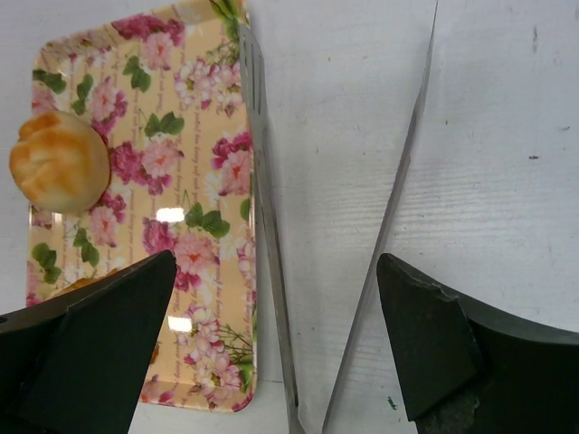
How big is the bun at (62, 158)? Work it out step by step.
Actual size ~ 7.5 cm
Edge pixels: (42, 209), (79, 119)
Size in the image = sqrt((79 - 42)**2 + (209 - 119)**2) = 97 px
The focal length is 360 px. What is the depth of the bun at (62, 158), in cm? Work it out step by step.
Distance = focal length * actual size / size in the image = 360 * 7.5 / 97 = 27.8 cm
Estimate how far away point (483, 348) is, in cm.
7.0
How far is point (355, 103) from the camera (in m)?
0.23
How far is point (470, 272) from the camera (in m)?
0.20
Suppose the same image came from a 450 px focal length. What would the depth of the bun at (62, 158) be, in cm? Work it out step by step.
Distance = focal length * actual size / size in the image = 450 * 7.5 / 97 = 34.8 cm
